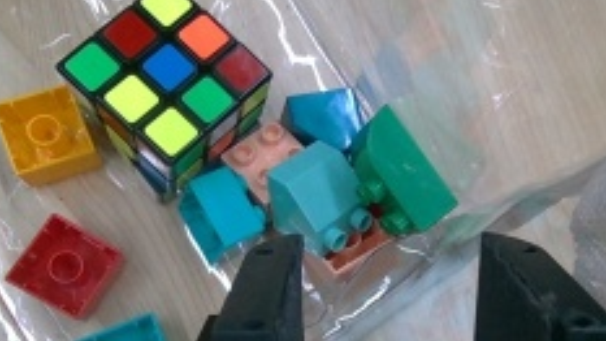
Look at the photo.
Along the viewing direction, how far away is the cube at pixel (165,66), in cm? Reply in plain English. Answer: Looking through the camera, the cube at pixel (165,66) is about 20.9 cm away.
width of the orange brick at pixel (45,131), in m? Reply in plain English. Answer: The width of the orange brick at pixel (45,131) is 0.032 m.
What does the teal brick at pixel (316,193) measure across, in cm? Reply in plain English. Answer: The teal brick at pixel (316,193) measures 4.0 cm across.
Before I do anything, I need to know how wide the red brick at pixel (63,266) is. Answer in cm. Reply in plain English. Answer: Edge to edge, the red brick at pixel (63,266) spans 3.4 cm.
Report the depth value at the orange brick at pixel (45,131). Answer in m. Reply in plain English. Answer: The camera is separated from the orange brick at pixel (45,131) by 0.235 m.
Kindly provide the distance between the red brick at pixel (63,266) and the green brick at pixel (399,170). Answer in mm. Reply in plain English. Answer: Measured in 3D, the distance from the red brick at pixel (63,266) to the green brick at pixel (399,170) is 139 mm.
